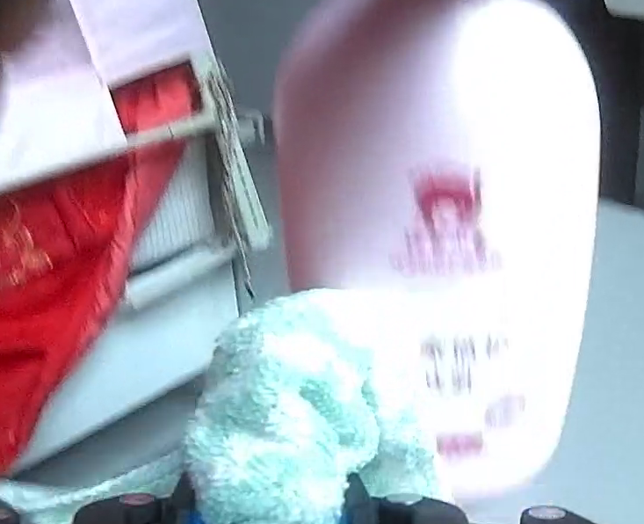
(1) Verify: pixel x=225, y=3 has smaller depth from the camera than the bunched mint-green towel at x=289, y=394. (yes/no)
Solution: No.
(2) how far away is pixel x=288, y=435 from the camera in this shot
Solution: Measured from the camera, pixel x=288, y=435 is 11.1 cm away.
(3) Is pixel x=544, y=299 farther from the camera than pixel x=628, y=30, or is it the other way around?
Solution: As for pixel x=544, y=299 and pixel x=628, y=30, the farther away is pixel x=628, y=30.
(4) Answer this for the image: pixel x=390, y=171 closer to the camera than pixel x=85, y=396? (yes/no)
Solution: Yes.
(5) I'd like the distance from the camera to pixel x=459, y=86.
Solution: Seen from the camera, pixel x=459, y=86 lies at a depth of 13.0 cm.
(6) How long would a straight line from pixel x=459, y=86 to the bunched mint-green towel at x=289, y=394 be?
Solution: The straight-line distance between pixel x=459, y=86 and the bunched mint-green towel at x=289, y=394 is 7.0 cm.
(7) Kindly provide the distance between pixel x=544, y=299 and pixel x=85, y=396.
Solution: Measured point to point, pixel x=544, y=299 and pixel x=85, y=396 are 67.8 cm apart.
